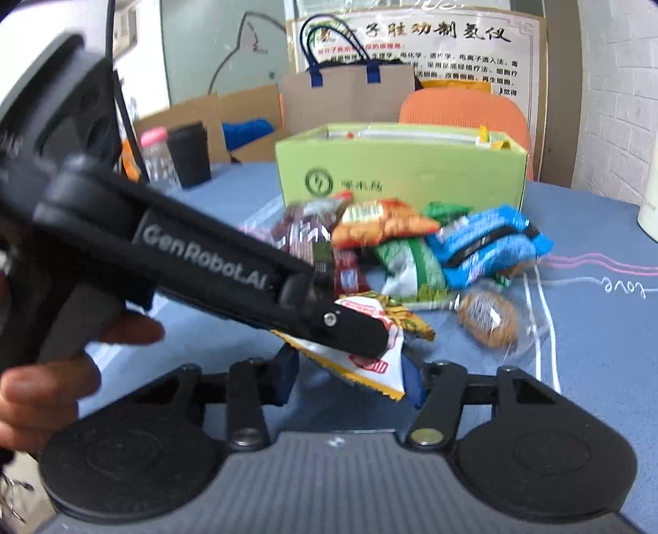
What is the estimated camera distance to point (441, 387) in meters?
0.08

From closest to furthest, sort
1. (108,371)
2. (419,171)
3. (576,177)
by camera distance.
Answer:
(108,371)
(419,171)
(576,177)

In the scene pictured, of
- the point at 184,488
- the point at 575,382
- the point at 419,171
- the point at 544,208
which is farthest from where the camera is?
the point at 544,208

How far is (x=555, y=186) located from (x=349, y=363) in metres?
0.51

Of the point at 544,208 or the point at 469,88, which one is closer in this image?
the point at 544,208

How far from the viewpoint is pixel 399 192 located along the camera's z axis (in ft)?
1.05

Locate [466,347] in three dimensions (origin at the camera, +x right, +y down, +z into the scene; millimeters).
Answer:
(81, 47, 182)

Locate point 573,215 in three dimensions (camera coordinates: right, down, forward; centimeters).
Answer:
(32.3, -8.1, 32.7)

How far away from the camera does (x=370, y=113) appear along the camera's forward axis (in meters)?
0.83

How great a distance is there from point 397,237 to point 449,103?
0.64m

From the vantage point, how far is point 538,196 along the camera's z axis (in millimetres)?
383

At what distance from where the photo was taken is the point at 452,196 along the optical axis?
0.983 ft

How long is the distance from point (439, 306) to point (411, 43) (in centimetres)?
106.9

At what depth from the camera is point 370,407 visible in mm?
155

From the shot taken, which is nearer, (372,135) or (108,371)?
(108,371)

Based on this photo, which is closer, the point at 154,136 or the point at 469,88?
the point at 154,136

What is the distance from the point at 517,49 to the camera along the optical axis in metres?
0.69

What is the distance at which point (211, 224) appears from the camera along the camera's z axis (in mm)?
68

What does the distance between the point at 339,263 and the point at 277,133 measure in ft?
2.59

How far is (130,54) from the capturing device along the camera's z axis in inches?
48.18

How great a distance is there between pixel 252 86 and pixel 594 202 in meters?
1.38

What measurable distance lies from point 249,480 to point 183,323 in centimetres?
21.2

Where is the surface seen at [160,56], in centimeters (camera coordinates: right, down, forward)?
(-103.0, -124.6, 118.7)
